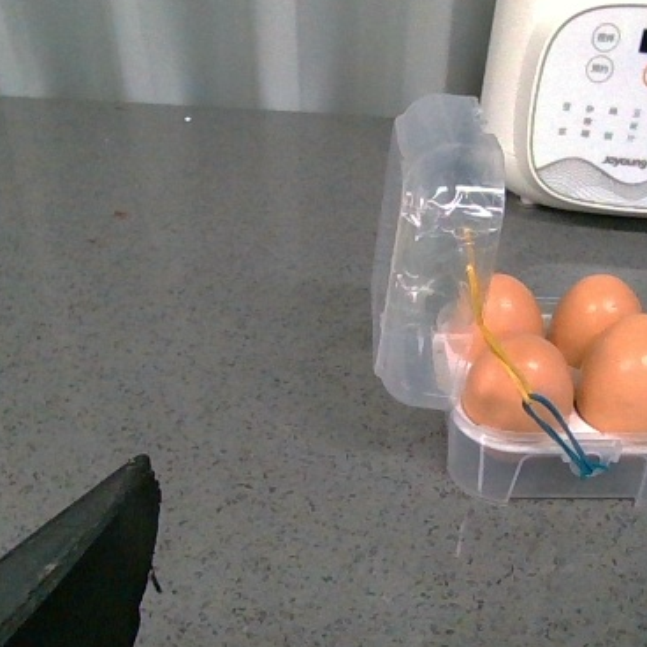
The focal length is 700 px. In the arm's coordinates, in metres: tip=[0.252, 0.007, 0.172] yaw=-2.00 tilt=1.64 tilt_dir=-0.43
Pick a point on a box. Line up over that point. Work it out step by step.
Box: pixel (575, 463)
Going straight down, the gripper lands: below the image
Offset right in the image ≈ 0.068 m
Offset up in the image ≈ 0.131 m
Image right, in the arm's axes = (cos(yaw), sin(yaw)) = (cos(-2.00), sin(-2.00)) = (-0.416, -0.909)
Image up, in the arm's axes = (-sin(yaw), cos(yaw)) = (0.909, -0.416)
Move = offset right × image right + offset up × image up = 0.068 × (-0.416, -0.909) + 0.131 × (0.909, -0.416) = (0.091, -0.116) m
Goal = tip + move = (0.252, 0.007) + (0.091, -0.116) = (0.343, -0.109) m
Length of the move = √(0.091² + (-0.116)²) = 0.147 m
Lined up already (within 0.02 m)? 0.147 ≥ 0.02, so no
